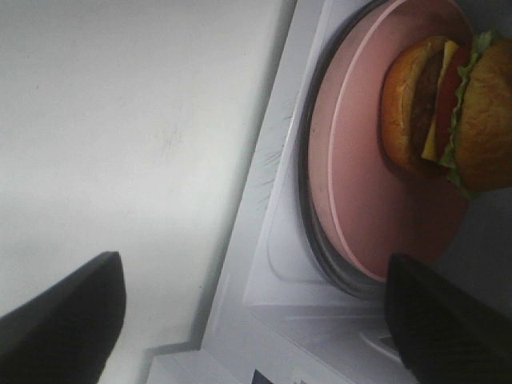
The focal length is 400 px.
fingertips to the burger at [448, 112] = 193 mm
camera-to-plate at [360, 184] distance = 298 mm
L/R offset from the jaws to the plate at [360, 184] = 81 mm to the right
